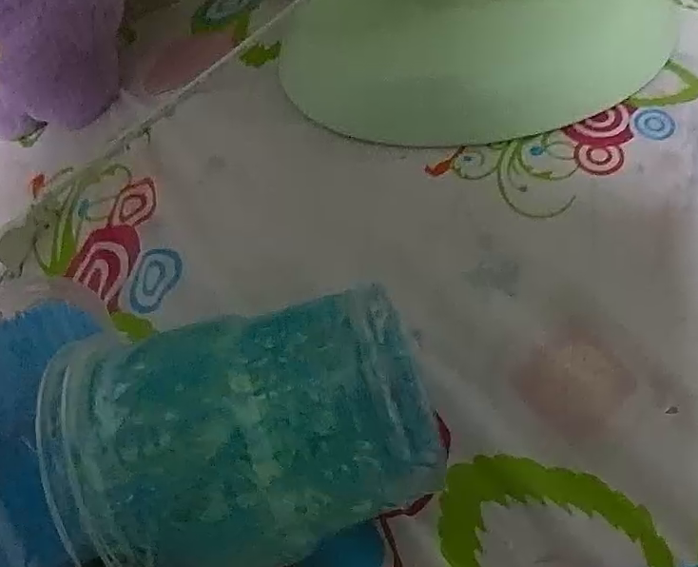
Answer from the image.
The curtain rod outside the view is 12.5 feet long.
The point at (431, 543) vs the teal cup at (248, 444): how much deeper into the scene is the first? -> ~3.1 centimetres
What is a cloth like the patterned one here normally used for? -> Covering and protecting a surface
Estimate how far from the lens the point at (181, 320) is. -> ~21.1 centimetres
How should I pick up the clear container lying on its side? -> Gently, around its middle
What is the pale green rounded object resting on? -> The white patterned cloth
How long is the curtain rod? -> 12.5 feet
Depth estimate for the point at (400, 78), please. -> ~21.4 centimetres
